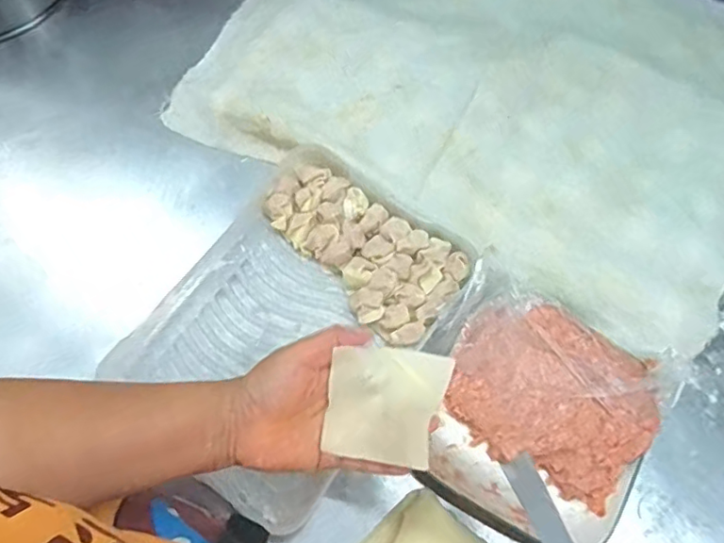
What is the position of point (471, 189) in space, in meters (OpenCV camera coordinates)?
(0.108, -0.081, 0.568)

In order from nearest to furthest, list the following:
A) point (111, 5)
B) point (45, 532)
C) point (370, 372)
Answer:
1. point (45, 532)
2. point (370, 372)
3. point (111, 5)

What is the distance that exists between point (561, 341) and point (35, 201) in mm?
528

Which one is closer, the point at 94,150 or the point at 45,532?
the point at 45,532

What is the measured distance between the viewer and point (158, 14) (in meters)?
0.660

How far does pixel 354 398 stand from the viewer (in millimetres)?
392

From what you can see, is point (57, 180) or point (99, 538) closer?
point (99, 538)

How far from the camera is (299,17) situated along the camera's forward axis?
635mm

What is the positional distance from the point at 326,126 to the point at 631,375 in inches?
14.48

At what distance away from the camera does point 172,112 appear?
618 mm

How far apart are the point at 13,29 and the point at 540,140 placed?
1.933ft

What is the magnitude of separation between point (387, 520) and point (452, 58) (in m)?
0.464

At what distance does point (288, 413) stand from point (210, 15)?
50.0 cm

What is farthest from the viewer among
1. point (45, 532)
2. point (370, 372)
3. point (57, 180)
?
point (57, 180)

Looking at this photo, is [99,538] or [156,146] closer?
[99,538]

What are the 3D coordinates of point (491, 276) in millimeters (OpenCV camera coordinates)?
(114, 5, 506)

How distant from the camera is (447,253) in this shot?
0.548 meters

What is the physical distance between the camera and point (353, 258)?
21.39 inches

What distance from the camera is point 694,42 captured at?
64.0cm

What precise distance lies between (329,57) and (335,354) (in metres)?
0.360

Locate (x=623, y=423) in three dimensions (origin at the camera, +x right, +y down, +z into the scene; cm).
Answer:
(21.7, 12.6, 47.6)

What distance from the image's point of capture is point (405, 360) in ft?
1.267

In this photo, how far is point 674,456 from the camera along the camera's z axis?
51.1cm
